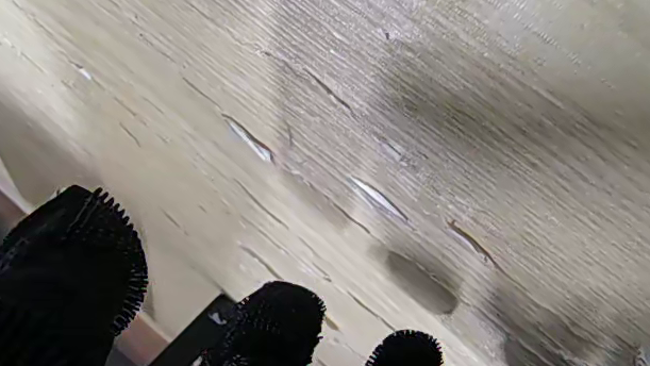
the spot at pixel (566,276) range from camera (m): 0.12
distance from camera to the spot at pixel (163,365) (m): 0.26
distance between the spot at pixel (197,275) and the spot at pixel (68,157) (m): 0.10
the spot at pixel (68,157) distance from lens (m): 0.31
